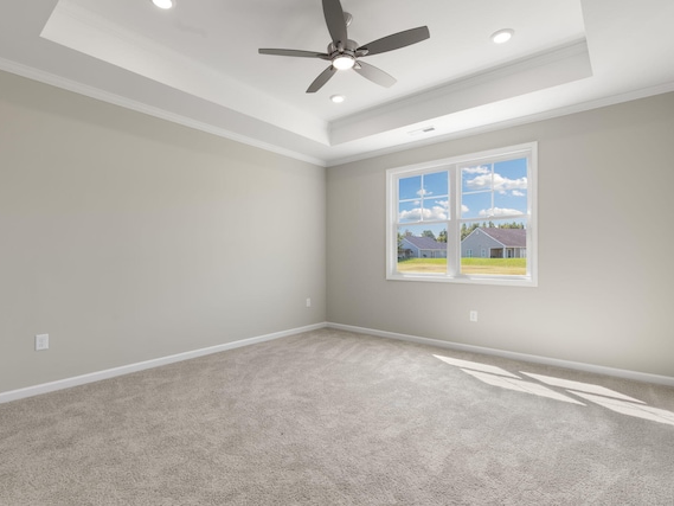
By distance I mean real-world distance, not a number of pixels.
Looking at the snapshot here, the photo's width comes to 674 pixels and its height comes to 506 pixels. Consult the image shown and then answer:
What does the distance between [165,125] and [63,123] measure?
0.91 m

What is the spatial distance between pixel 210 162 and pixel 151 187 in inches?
30.3

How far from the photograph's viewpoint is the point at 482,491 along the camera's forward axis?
5.69 ft

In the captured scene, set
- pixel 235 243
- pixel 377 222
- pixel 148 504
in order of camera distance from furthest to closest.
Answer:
pixel 377 222 → pixel 235 243 → pixel 148 504

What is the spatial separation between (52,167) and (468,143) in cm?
425

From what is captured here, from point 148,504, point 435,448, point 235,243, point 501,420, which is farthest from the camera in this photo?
point 235,243

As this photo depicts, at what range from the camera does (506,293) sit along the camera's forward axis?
159 inches

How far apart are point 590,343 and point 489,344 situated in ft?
3.09

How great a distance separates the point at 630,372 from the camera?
335 cm

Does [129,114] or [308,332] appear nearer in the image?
[129,114]

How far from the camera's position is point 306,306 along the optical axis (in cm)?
526

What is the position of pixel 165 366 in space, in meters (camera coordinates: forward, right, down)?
(3.51, -1.75, 1.16)

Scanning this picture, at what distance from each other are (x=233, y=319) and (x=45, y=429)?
2.17 meters

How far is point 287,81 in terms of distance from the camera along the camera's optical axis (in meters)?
3.51

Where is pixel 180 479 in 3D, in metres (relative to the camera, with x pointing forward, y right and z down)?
(1.76, -0.80, 1.15)

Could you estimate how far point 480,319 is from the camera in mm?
4191

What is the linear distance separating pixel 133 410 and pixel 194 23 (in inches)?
115

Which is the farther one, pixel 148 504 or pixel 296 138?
pixel 296 138

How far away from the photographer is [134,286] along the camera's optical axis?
11.1 ft

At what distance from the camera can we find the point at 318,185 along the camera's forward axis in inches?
216

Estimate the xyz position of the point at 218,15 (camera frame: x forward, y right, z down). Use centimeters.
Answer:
(255, -87, -174)

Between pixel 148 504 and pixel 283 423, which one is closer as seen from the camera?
pixel 148 504

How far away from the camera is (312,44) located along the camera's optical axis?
9.70ft
